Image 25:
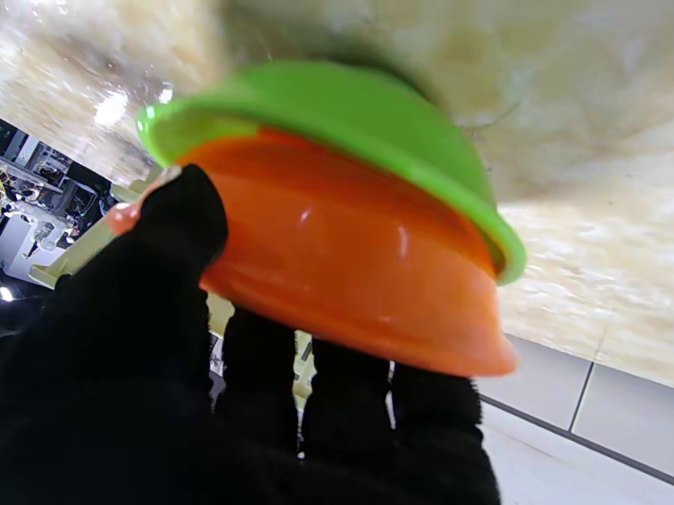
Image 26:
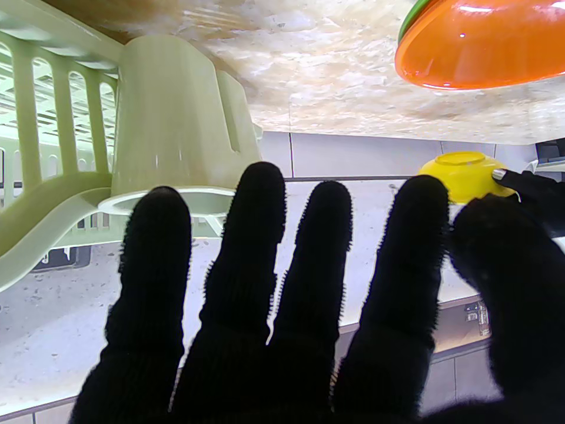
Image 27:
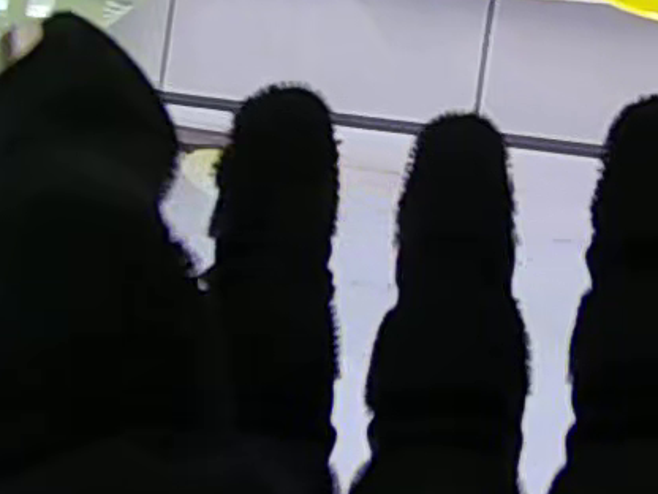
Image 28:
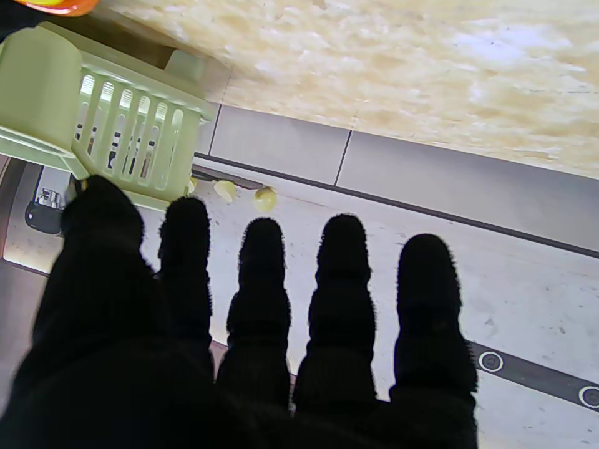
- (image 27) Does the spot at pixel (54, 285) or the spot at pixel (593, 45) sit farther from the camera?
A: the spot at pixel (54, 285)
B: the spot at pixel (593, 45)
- B
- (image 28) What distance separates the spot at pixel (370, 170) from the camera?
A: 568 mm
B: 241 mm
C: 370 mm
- A
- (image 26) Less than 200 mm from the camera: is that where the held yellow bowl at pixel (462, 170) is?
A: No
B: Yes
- A
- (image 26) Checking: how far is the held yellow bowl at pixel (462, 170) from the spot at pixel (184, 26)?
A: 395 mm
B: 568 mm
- A
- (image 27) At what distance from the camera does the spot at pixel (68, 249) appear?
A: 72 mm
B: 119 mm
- A
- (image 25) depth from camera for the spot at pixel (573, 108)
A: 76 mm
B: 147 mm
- B
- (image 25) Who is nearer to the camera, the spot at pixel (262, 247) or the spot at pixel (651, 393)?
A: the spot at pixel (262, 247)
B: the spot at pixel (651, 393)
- A
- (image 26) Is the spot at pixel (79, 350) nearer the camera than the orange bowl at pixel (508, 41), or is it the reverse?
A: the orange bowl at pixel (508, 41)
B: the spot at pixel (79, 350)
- A
